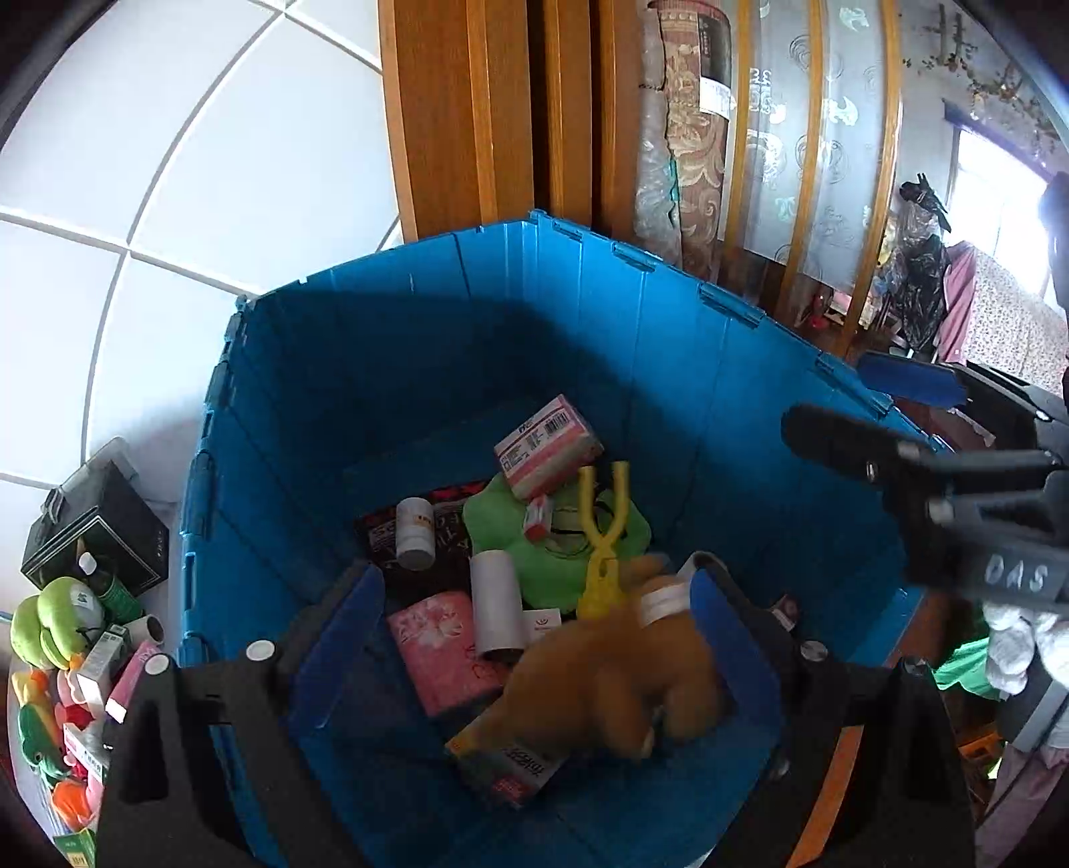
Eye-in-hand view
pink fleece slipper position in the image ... No pink fleece slipper visible
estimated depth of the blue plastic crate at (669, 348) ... 35.0 cm
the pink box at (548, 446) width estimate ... 11.4 cm
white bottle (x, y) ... (416, 528)
